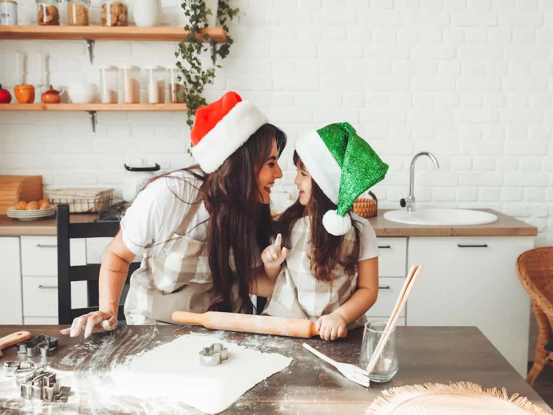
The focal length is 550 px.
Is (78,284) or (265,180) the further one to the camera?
(78,284)

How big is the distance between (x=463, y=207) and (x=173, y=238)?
7.11ft

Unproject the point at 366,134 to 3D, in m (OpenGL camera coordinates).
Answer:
(0.54, 0.44, -3.29)

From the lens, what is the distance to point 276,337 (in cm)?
138

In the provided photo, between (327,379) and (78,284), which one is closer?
(327,379)

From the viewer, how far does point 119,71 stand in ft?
10.4

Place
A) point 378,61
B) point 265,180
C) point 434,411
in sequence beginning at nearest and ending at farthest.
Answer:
point 434,411 → point 265,180 → point 378,61

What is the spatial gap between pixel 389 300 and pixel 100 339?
68.5 inches

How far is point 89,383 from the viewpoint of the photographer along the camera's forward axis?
1139 mm

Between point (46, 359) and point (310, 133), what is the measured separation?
979 mm

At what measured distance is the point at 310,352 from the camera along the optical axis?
1.29 meters

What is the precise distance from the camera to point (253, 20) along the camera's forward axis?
320 cm

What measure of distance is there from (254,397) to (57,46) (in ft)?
9.21

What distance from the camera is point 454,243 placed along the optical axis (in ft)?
8.95

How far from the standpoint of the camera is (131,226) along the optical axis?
5.66 ft

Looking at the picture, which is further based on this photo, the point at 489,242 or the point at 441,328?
the point at 489,242

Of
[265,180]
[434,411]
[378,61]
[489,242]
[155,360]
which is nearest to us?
[434,411]

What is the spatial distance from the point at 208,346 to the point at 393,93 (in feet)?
7.78

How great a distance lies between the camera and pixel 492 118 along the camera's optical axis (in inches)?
129

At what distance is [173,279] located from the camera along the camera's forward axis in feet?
5.59

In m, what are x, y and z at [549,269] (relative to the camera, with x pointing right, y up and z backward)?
(1.36, -0.31, -2.75)

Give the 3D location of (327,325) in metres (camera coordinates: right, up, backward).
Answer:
(0.13, -0.29, -1.36)

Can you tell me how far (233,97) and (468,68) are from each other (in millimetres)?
1953
